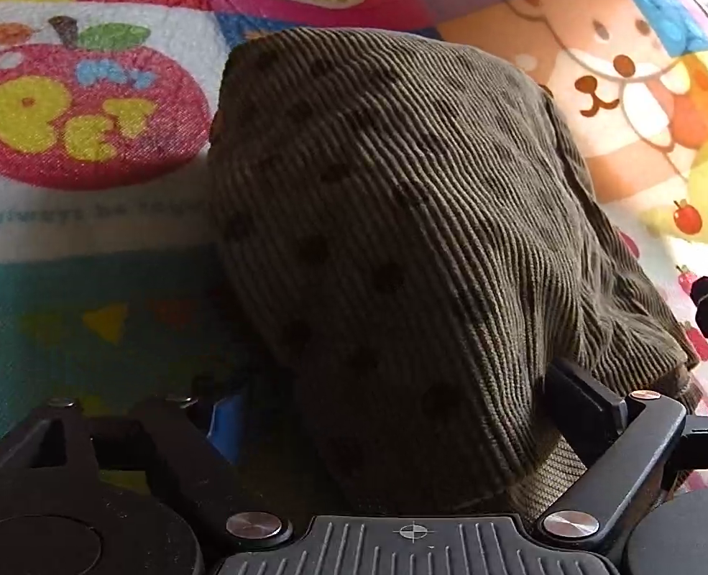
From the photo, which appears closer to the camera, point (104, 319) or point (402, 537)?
point (402, 537)

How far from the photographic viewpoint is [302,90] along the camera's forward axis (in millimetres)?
154

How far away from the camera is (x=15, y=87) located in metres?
0.200

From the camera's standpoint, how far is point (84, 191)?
187 mm

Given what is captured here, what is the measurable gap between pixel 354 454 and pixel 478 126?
100 millimetres

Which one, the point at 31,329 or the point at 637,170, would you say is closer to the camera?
the point at 31,329

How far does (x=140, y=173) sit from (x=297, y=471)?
132mm

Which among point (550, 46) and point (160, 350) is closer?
point (160, 350)

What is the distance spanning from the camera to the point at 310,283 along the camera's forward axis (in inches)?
5.45

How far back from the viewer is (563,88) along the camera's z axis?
38.9 centimetres

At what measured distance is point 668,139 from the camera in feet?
1.249

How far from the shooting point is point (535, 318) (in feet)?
0.430

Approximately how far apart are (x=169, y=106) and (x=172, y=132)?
20 millimetres

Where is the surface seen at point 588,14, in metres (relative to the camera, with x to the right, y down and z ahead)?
(0.199, -0.235, 0.391)

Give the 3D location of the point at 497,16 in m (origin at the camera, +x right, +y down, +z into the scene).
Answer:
(0.117, -0.226, 0.398)

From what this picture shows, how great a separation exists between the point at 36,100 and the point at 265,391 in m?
0.164

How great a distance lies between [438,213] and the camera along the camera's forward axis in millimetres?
126

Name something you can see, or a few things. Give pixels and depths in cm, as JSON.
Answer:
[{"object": "colourful cartoon play mat", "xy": [51, 268], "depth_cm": 16.2}]
